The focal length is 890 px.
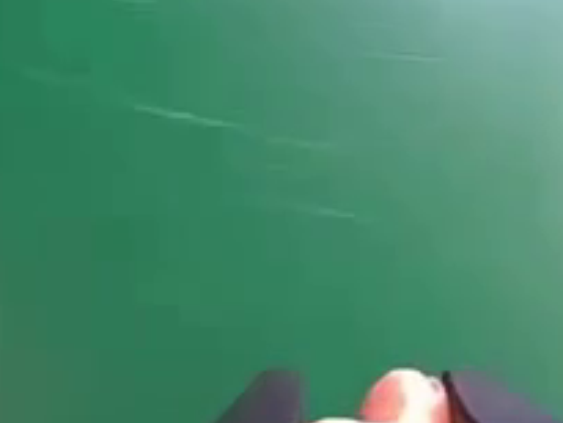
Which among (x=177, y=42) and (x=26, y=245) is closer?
(x=26, y=245)

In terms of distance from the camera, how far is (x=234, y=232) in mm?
169

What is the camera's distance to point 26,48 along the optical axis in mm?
183

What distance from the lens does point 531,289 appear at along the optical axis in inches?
6.99

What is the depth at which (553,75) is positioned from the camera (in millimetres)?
214

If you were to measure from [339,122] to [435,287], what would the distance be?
0.137 feet

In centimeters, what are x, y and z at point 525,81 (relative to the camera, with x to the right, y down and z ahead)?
(5.8, -3.0, 21.1)

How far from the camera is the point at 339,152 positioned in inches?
7.33

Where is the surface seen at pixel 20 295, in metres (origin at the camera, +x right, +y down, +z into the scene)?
(-0.044, 0.014, 0.153)

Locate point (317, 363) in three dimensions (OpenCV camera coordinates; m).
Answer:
(0.006, 0.027, 0.158)

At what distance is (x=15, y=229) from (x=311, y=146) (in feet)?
0.201

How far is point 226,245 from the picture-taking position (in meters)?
0.167

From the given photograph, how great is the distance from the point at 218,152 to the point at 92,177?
0.026 metres

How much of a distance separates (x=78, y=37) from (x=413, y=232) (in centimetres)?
7.9

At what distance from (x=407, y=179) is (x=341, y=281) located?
3.0 centimetres

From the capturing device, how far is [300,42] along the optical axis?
201 mm

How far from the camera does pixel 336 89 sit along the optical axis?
0.643 ft

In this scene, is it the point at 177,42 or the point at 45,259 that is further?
the point at 177,42

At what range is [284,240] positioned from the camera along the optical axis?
0.171 meters

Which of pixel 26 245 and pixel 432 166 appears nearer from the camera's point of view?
pixel 26 245
